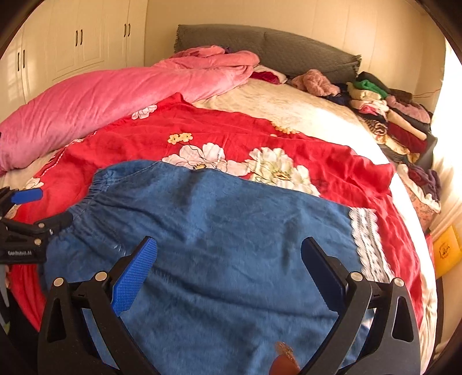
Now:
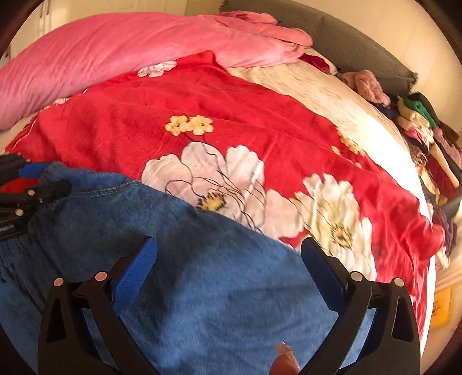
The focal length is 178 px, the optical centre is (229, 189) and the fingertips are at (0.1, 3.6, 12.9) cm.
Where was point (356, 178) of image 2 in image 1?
[285, 144]
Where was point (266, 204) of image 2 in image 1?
[227, 164]
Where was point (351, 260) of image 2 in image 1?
[290, 185]
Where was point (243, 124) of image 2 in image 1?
[209, 132]
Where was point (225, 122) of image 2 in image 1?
[198, 133]
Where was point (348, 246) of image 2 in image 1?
[288, 179]
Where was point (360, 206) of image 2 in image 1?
[294, 159]
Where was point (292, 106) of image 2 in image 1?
[239, 117]
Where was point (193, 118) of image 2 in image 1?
[181, 134]
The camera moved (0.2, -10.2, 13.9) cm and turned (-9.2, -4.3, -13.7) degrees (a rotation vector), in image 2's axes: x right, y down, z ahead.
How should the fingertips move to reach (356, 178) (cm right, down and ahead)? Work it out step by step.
In image 1: (285, 144)
Lens distortion: significant, but it mostly cancels in the depth
Corrected for the turn = (285, 144) rotated by (9.2, 4.3, 13.7) degrees = (317, 128)
Disparity in y = 128 − 178 = -50 px
Pixels from centre = 128 − 189 = -61 px
Depth = (focal length × move down − pixels from centre × move ahead) ÷ disparity = (178 × (-10.2) − (-61) × 13.9) ÷ (-50) = (-1815.6 − (-847.9)) ÷ (-50) = -967.7 ÷ (-50) = 19.4 cm
Right of the camera ≈ 17.1 cm
Down from the camera ≈ -1.5 cm
Offset = (right, down, depth) − fingertips = (17.1, -1.5, 19.4) − (0.1, 3.6, 12.9) = (17.0, -5.1, 6.5) cm
Between the fingers? no
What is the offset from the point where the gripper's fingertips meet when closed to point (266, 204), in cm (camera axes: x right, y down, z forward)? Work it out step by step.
In image 1: (227, 164)
Lens distortion: small
Corrected for the turn = (227, 164) rotated by (9.2, 4.3, 13.7) degrees = (250, 136)
Disparity in y = 136 − 204 = -68 px
Pixels from centre = 136 − 189 = -53 px
Depth = (focal length × move down − pixels from centre × move ahead) ÷ disparity = (178 × (-10.2) − (-53) × 13.9) ÷ (-68) = (-1815.6 − (-736.7)) ÷ (-68) = -1078.9 ÷ (-68) = 15.9 cm
Right of the camera = (x − centre x) × depth ÷ focal length = (266 − 229) × 15.9 ÷ 178 = 3.3 cm
Down from the camera = (y − centre y) × depth ÷ focal length = (204 − 189) × 15.9 ÷ 178 = 1.3 cm
Offset = (right, down, depth) − fingertips = (3.3, 1.3, 15.9) − (0.1, 3.6, 12.9) = (3.2, -2.3, 3.0) cm
Between the fingers? no
